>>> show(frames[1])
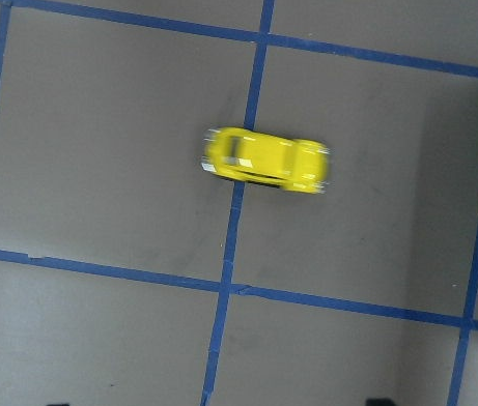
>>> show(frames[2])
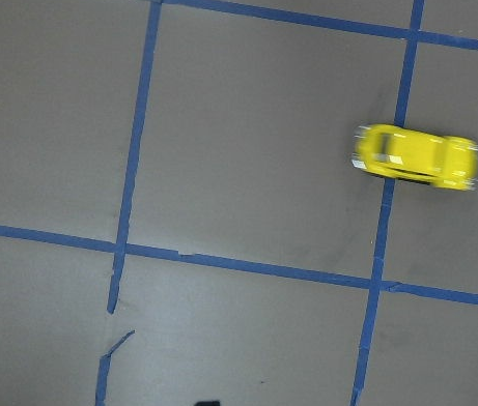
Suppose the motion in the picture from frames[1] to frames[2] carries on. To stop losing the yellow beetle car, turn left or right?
right
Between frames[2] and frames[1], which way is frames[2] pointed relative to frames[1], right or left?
left
